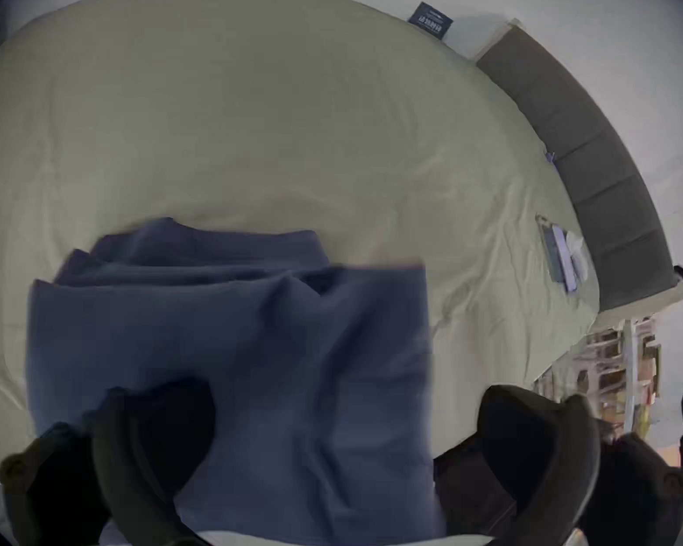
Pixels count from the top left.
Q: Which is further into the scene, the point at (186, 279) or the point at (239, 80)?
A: the point at (239, 80)
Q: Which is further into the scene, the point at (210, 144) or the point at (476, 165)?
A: the point at (476, 165)
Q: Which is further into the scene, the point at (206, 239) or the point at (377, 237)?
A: the point at (377, 237)
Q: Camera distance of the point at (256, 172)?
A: 6.5 inches
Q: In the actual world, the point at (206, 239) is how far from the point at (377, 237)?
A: 5.0 inches
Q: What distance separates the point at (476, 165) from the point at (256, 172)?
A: 12.6 inches
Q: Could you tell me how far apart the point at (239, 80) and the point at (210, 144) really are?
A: 3.8 inches
